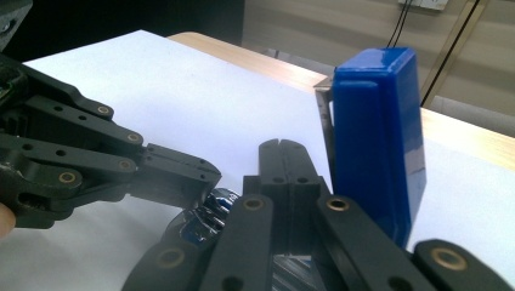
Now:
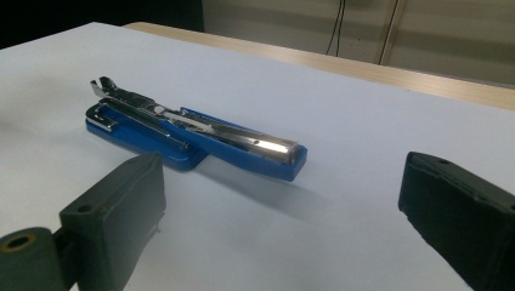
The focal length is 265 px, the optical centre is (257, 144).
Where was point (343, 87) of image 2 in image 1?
out of view
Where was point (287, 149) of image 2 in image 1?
out of view
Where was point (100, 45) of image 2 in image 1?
[154, 69]
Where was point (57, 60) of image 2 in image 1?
[100, 89]
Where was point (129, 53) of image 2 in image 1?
[195, 90]
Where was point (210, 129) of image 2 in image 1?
out of view
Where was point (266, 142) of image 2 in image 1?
out of view
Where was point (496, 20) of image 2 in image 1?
out of view
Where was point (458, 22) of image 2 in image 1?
out of view
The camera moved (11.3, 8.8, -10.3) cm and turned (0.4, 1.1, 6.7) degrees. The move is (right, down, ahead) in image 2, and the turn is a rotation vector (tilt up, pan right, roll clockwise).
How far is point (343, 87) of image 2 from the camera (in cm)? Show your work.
Same point in image 1: out of view, so can't triangulate
Estimated depth ≈ 29.9 cm
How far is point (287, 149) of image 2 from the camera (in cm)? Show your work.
Same point in image 1: out of view, so can't triangulate
Estimated depth ≈ 16.1 cm
